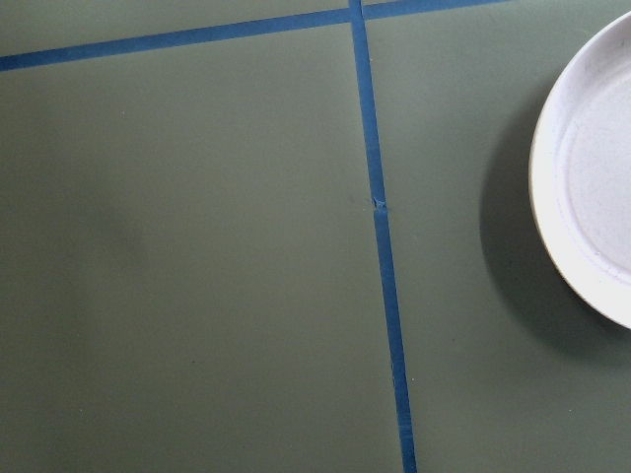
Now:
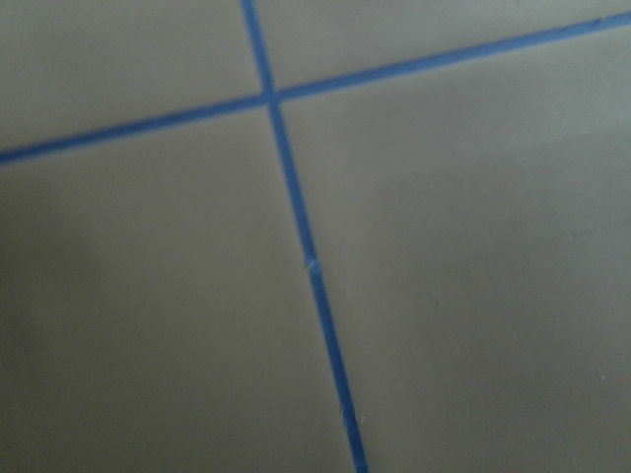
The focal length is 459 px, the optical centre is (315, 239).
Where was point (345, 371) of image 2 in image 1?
[401, 324]
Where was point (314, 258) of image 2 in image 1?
[381, 199]
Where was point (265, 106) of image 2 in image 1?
[350, 22]
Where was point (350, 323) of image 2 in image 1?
[413, 273]
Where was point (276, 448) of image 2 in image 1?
[317, 396]
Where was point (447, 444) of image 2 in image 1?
[501, 417]
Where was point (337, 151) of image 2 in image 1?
[423, 81]
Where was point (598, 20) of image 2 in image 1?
out of view
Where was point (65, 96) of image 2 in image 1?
out of view
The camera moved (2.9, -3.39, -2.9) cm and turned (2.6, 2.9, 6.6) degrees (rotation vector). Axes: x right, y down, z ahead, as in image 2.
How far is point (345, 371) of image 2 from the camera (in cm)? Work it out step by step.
In image 1: (401, 324)
Lens distortion: small
With the camera's turn undone = (401, 324) rotated by (-2.6, -2.9, -6.6) degrees = (388, 336)
Parallax in x = 388 - 345 = 43 px
Pixels from centre = 388 - 315 = 73 px
Depth = (focal length × move right - pixels from centre × move ahead) / parallax = (459 × 2.9 - 73 × (-2.9)) / 43 = (1331.1 - (-211.7)) / 43 = 1542.8 / 43 = 35.9 cm
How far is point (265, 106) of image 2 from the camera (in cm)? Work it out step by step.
In image 1: (350, 22)
Lens distortion: small
With the camera's turn undone = (350, 22) rotated by (-2.6, -2.9, -6.6) degrees = (303, 46)
Parallax in y = 46 - 106 = -60 px
Pixels from centre = 46 - 239 = -193 px
Depth = (focal length × move down - pixels from centre × move ahead) / parallax = (459 × (-3.39) - (-193) × (-2.9)) / (-60) = (-1556.01 - 559.7) / (-60) = -2115.71 / (-60) = 35.3 cm
